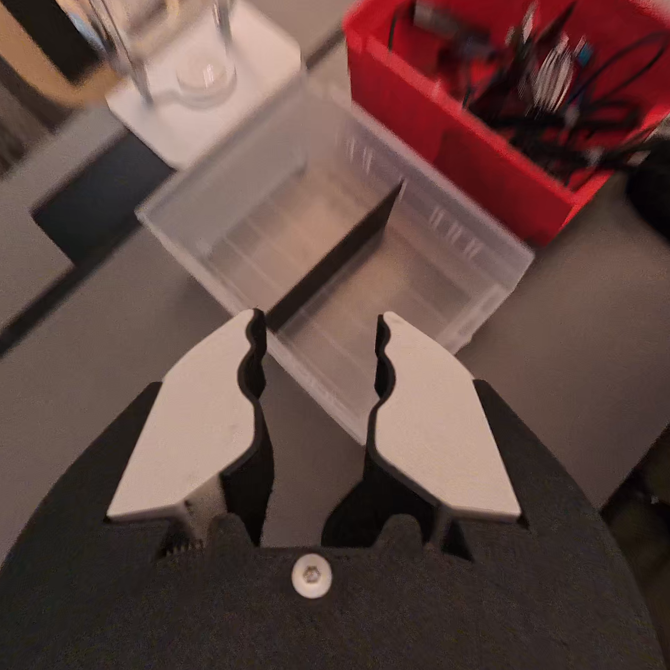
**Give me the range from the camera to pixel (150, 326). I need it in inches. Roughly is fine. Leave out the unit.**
15

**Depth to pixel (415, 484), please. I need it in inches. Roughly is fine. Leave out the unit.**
3

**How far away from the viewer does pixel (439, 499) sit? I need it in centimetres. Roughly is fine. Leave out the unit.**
6

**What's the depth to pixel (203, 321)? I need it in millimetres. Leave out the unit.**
386

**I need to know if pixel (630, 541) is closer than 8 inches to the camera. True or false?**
False.

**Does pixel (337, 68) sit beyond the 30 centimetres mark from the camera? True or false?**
True.

